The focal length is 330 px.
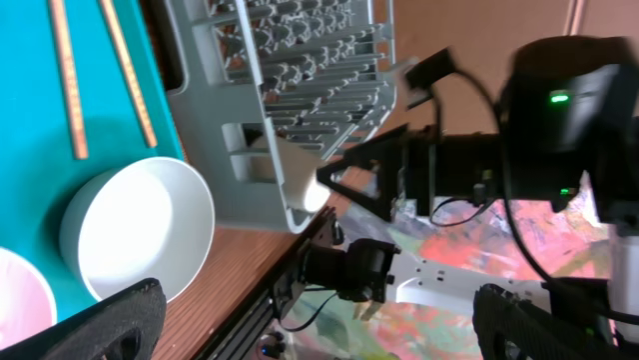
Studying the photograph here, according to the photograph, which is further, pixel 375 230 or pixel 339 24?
pixel 375 230

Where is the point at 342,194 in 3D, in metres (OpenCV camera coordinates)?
(0.020, 0.012, 0.287)

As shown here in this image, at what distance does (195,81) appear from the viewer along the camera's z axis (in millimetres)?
288

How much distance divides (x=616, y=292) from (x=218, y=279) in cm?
40.9

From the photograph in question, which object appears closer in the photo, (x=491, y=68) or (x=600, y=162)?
(x=600, y=162)

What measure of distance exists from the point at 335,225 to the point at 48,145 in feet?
1.627

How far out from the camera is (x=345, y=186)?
0.287m

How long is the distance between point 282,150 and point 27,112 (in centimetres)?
20.3

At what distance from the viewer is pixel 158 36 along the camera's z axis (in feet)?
0.943

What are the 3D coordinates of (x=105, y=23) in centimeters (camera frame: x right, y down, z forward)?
(-16.7, -12.2, 24.8)

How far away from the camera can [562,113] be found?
0.683 feet

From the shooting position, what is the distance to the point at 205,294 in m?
0.368

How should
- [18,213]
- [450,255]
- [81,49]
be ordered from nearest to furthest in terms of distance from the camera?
[18,213], [81,49], [450,255]

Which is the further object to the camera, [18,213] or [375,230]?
[375,230]

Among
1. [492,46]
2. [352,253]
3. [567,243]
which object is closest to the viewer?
[352,253]

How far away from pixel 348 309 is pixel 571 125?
50.71 inches

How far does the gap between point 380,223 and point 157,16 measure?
0.969 metres

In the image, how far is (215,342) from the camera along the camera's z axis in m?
0.380

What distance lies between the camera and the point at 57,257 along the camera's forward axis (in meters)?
0.230

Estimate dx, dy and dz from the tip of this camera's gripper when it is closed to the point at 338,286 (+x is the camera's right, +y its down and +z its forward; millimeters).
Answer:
(27, 117, 371)

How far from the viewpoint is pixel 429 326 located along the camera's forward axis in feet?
3.999

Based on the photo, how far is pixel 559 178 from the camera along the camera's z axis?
0.793 feet

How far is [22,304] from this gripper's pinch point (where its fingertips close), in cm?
19.3

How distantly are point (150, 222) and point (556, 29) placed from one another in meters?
0.861

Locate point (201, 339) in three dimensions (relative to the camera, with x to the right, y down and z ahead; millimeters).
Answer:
(-136, 180, 367)

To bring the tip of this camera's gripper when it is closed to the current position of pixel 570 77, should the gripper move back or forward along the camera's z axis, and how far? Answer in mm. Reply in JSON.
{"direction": "forward", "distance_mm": 98}

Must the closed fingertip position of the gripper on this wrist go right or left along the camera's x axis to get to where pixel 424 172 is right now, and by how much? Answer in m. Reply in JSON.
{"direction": "right", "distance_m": 0.083}
